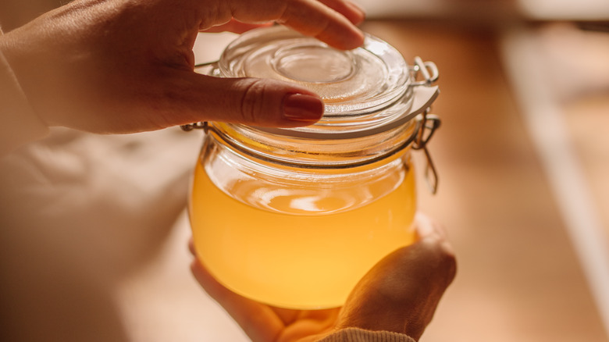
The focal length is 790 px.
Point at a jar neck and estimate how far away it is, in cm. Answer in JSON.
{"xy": [316, 147], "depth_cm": 33.1}
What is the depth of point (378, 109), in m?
0.328
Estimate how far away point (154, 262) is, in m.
0.465
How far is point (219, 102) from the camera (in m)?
0.310
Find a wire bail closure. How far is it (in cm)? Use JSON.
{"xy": [421, 118], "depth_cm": 37.4}
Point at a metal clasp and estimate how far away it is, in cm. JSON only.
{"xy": [422, 144], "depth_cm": 37.0}
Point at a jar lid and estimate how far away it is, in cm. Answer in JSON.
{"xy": [335, 79], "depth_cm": 34.5}
